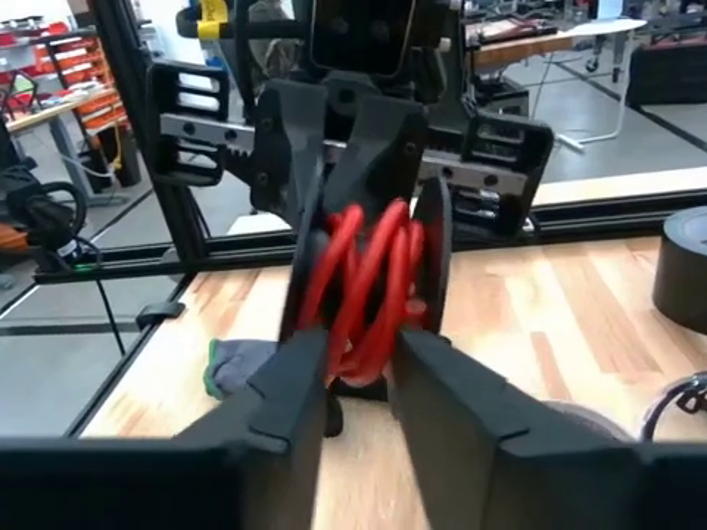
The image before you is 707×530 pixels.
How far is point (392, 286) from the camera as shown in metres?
0.10

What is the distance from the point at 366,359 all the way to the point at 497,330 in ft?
1.26

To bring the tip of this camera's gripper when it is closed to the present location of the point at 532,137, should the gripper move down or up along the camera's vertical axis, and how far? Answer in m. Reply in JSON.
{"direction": "up", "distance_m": 0.074}

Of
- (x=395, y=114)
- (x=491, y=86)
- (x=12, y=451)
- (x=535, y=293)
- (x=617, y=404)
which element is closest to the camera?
(x=12, y=451)

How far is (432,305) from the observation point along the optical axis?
11.2cm

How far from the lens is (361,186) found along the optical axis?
0.561 ft

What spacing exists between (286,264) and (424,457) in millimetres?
568

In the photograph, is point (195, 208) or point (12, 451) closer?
point (12, 451)

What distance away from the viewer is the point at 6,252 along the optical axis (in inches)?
105.35

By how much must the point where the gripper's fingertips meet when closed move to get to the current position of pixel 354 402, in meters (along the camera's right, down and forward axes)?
(-0.002, 0.100, 0.298)

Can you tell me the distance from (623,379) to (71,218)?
0.74 m

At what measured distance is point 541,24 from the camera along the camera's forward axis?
206.9 cm

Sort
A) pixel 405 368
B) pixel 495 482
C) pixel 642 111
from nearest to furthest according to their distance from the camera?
1. pixel 495 482
2. pixel 405 368
3. pixel 642 111

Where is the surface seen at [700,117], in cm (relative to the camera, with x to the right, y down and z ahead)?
(221.9, -95.1, 321.5)

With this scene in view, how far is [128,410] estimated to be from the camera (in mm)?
438

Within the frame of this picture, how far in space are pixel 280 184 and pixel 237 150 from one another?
38 millimetres

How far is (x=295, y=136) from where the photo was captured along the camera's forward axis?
0.609 ft

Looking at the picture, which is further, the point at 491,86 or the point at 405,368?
the point at 491,86

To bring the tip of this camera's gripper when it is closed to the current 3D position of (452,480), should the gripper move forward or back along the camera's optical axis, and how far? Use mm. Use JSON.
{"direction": "back", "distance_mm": 35}

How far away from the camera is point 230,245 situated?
689 mm

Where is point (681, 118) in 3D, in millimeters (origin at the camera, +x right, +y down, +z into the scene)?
(2125, -954, 3249)

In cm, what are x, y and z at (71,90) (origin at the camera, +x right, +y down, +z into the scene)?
(-215.6, -133.5, 344.2)

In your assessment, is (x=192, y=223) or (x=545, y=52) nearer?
(x=192, y=223)

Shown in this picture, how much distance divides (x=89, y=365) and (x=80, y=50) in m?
3.00

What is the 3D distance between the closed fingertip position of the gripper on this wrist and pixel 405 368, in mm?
17

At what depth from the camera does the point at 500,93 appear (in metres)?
2.48

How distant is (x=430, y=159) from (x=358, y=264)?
124 millimetres
